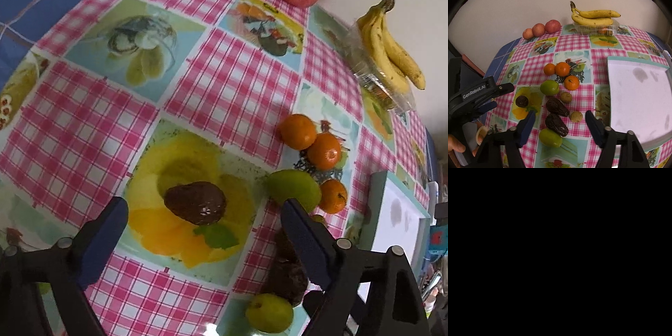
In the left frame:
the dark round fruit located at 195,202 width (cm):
4.3
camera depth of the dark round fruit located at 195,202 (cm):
14.0
